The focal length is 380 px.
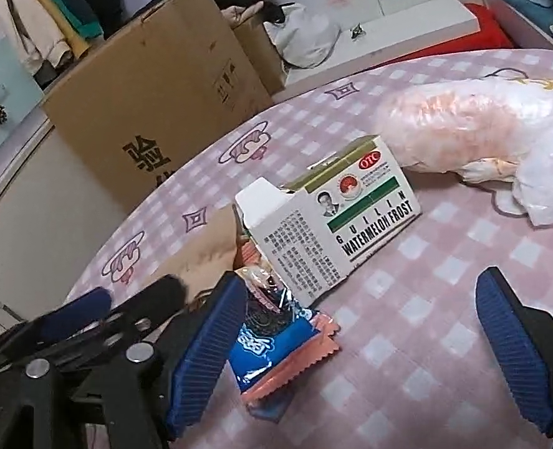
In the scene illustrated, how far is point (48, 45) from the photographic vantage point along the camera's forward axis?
89.4 cm

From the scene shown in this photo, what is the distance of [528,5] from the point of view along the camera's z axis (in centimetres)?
74.2

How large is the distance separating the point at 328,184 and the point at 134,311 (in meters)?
0.106

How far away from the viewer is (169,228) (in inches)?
11.80

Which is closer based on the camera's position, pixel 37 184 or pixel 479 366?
pixel 479 366

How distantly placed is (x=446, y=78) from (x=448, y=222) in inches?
5.22

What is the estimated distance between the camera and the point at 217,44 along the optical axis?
34.50 inches

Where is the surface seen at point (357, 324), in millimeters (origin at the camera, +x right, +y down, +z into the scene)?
(34, 45, 163)

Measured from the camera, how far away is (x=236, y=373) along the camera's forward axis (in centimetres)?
16.1

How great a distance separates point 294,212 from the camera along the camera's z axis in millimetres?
169

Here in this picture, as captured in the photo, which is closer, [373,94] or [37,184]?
[373,94]

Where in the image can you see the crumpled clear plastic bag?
[495, 137]

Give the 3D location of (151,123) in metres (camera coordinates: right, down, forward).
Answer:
(-0.297, -0.222, 0.842)

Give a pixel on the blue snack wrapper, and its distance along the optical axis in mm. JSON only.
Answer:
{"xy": [269, 339], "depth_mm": 163}

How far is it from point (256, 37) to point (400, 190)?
3.452 feet

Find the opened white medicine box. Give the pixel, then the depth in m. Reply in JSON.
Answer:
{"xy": [331, 220], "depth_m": 0.174}

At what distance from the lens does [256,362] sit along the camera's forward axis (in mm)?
158

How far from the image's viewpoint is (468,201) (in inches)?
6.69

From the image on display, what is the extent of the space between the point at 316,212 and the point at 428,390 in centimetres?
9.0

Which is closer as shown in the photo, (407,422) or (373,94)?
(407,422)
